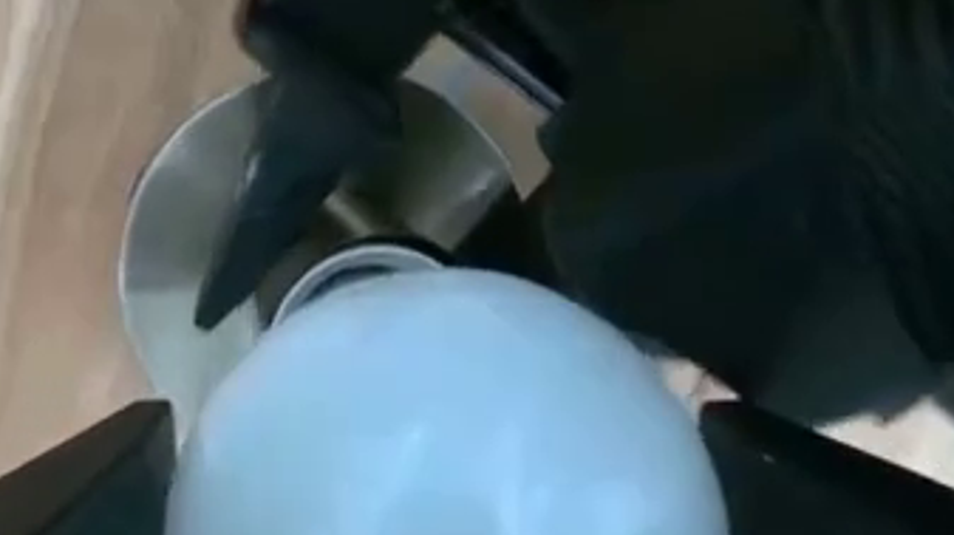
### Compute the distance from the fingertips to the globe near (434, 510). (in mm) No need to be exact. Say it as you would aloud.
Thirty-one millimetres

